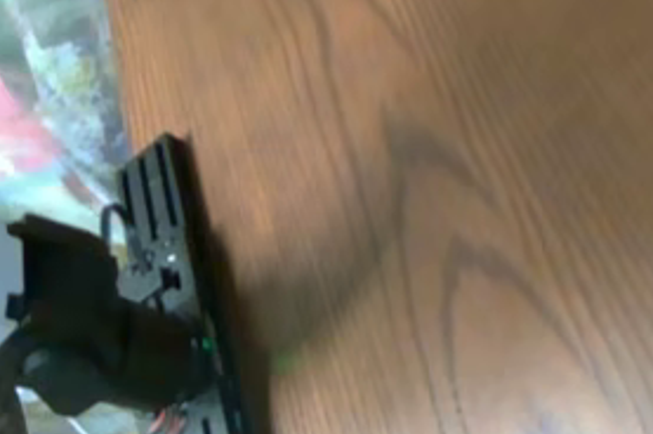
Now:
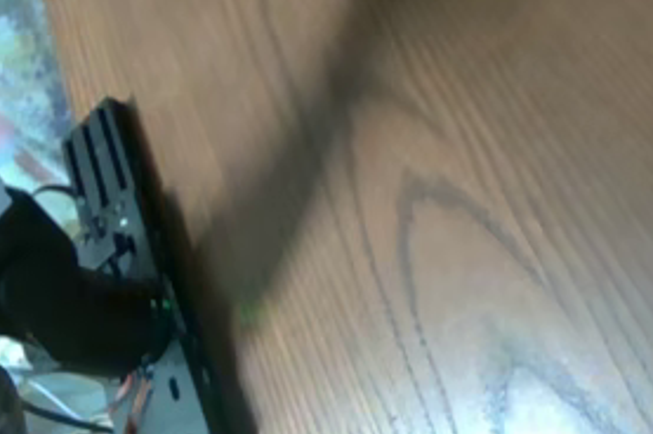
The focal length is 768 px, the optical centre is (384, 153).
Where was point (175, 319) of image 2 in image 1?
[213, 360]
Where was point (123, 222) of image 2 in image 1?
[171, 258]
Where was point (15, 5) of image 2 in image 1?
[81, 33]
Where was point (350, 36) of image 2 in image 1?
[409, 97]
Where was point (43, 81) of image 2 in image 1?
[98, 106]
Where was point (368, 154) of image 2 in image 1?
[418, 215]
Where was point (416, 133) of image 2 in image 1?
[467, 199]
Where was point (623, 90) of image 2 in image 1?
out of view
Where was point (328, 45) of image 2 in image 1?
[387, 104]
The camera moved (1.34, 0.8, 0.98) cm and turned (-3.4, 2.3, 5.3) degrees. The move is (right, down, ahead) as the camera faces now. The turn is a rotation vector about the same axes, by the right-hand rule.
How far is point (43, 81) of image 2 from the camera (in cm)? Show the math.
Match in image 1: (98, 106)
Lens distortion: small
Without the rotation = (98, 106) rotated by (3.4, -2.3, -5.3) degrees = (56, 88)
Parallax in x = 56 - 43 = 13 px
Pixels from centre = 56 - 384 = -328 px
Depth = (focal length · move right - pixels from centre · move ahead) / parallax = (768 · 1.34 - (-328) · 0.98) / 13 = (1029.12 - (-321.44)) / 13 = 1350.56 / 13 = 103.9 cm
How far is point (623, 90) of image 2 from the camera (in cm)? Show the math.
Match in image 1: out of view, so can't triangulate
Depth by eye ≈ 39.4 cm
